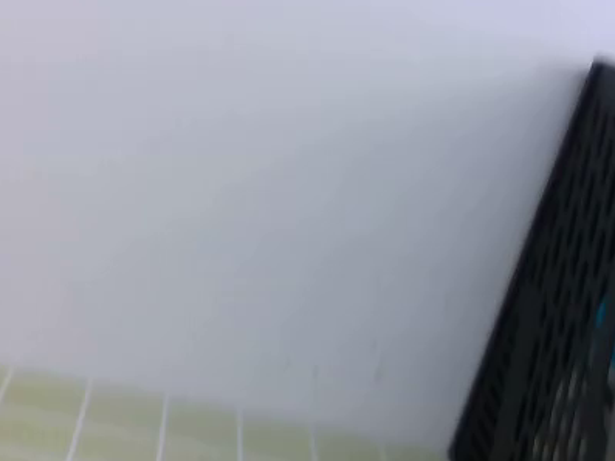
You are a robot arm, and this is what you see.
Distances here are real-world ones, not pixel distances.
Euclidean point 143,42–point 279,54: 7.9 cm.
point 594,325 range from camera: 50.6 cm.
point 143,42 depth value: 54.1 cm.
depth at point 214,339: 60.5 cm.
